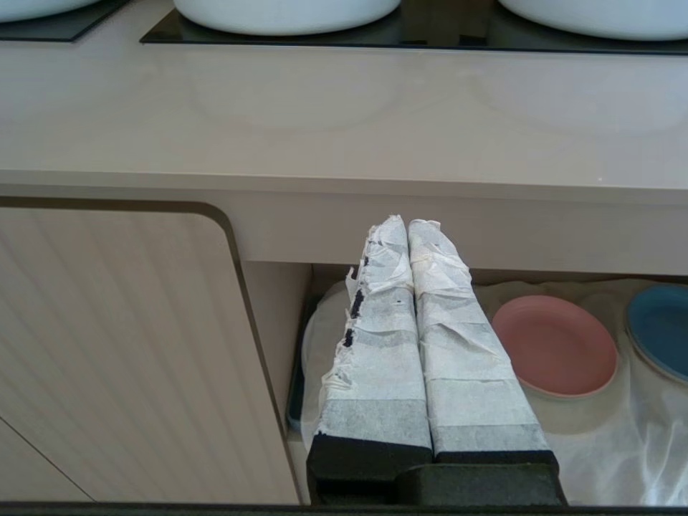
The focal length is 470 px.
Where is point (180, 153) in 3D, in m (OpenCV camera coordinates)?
(-0.135, -0.087, 0.394)

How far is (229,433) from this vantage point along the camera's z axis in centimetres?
67.5

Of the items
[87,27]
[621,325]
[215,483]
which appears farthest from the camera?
[215,483]

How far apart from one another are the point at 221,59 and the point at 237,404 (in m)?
0.426

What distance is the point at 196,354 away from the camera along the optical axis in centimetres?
53.6

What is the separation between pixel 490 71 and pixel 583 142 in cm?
16.0

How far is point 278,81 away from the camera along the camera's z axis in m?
0.494

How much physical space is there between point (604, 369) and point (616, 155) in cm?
43.2

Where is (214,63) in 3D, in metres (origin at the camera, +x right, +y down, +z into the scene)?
(-0.145, -0.221, 0.535)

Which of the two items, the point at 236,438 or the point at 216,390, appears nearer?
the point at 216,390

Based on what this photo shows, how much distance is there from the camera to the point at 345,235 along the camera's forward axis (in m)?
0.410

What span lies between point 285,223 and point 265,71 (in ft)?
0.674

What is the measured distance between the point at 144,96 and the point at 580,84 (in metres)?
0.450

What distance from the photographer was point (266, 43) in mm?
575

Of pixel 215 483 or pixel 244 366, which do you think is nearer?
pixel 244 366

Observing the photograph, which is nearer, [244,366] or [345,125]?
[345,125]

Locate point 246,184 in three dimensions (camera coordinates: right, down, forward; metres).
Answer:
(-0.076, -0.058, 0.372)

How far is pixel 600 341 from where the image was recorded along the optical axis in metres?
0.717

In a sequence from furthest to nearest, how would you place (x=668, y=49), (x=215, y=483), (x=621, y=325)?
(x=215, y=483)
(x=621, y=325)
(x=668, y=49)

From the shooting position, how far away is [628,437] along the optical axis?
25.17 inches

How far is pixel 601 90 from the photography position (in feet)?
1.527

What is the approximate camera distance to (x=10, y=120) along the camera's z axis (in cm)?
44.5

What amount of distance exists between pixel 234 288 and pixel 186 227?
0.079 metres
